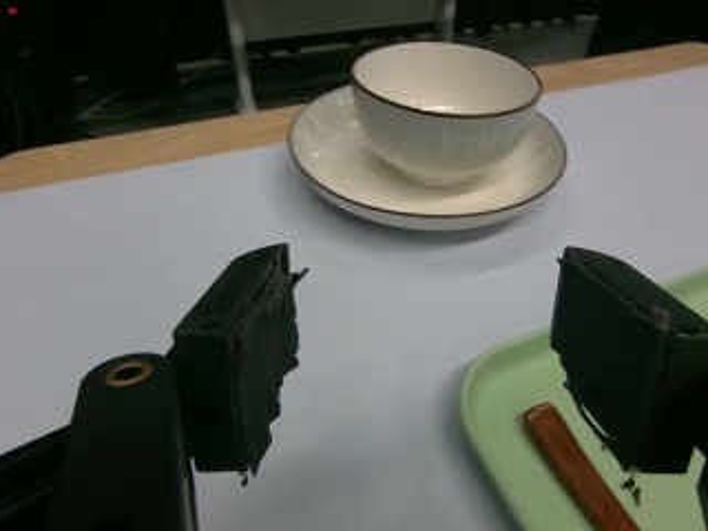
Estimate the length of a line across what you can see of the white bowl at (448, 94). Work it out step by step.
Actual span ≈ 10.0 cm
Edge pixels: (357, 113), (534, 113)
Span in the image = 534 − 357 = 177 px
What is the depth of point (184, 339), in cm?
7.0
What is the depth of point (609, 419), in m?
0.09
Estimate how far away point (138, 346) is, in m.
0.23
